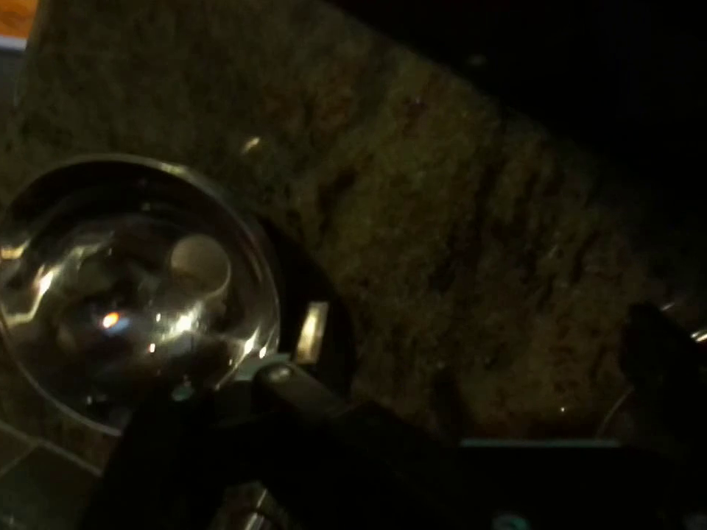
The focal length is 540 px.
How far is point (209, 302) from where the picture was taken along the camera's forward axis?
0.797ft

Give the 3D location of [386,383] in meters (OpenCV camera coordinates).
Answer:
(0.016, 0.059, 0.268)

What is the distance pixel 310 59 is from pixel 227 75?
38 mm

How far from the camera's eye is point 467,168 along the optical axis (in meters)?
0.23

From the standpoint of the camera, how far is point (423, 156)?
235 millimetres

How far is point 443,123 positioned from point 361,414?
0.17 meters

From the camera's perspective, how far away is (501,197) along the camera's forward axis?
23.4cm

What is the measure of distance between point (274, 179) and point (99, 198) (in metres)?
0.07

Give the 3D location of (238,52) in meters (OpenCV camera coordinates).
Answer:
(-0.050, -0.093, 0.237)

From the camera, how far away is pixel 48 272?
226 millimetres

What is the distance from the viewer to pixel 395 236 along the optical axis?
247mm

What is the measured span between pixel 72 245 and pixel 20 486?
0.512 feet

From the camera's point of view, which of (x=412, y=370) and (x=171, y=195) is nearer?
(x=171, y=195)

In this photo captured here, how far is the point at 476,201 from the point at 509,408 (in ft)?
0.34

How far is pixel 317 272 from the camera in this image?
0.849 feet

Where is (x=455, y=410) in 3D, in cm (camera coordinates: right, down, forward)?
(5.1, 7.2, 26.5)

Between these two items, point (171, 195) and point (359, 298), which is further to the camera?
point (359, 298)

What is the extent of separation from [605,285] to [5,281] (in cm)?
25.0

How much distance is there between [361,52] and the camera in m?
0.23

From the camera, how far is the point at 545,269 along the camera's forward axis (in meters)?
0.24
